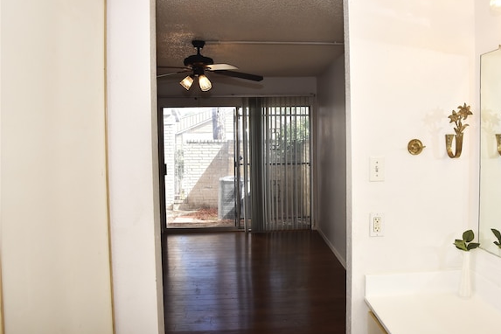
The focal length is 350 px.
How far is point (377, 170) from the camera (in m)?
1.532
